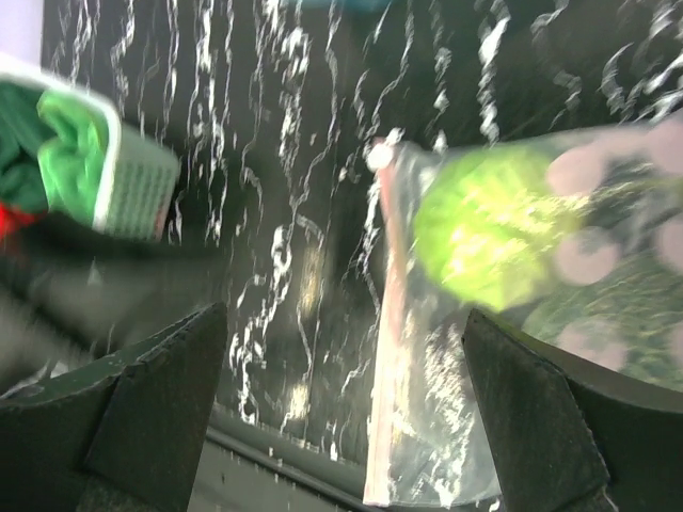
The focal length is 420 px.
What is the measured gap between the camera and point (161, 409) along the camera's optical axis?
9.8 centimetres

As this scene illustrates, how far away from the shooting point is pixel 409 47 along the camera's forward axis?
341mm

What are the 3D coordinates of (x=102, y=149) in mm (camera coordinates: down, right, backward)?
(-102, -224, -382)

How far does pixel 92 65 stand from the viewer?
588 mm

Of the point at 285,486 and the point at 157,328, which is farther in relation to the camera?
the point at 285,486

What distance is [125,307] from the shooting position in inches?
8.31

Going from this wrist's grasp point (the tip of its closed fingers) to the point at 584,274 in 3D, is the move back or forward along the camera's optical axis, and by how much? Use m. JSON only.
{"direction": "forward", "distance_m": 0.029}

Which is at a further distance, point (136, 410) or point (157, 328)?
point (157, 328)

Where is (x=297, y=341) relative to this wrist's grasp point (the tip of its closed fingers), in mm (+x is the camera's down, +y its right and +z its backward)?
(58, -45, -251)

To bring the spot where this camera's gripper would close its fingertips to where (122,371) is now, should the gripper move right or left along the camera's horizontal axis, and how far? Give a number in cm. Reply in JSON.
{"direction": "left", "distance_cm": 4.5}

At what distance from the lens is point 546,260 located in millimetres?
190

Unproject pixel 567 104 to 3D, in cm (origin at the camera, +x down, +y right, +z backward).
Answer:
(-10.7, 15.1, -28.2)

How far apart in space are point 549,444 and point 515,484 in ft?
0.082

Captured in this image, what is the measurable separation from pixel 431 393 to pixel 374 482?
0.240 feet

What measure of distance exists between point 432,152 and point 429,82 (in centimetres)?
5.6

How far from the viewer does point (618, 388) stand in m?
0.077

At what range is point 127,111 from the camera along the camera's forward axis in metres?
0.543

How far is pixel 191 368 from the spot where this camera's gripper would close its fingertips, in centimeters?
5.4

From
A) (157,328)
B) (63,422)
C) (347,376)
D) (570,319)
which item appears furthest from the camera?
(347,376)

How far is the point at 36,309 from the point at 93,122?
257mm

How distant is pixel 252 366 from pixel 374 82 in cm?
29.7

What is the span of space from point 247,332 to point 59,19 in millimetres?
595

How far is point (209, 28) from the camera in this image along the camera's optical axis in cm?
46.4

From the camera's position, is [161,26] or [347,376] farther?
[161,26]

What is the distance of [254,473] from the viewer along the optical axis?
0.428 meters

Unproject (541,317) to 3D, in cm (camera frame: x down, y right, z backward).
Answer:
(2.6, 9.1, -19.4)

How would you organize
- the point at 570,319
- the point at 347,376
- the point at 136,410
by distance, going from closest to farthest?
the point at 136,410 < the point at 570,319 < the point at 347,376
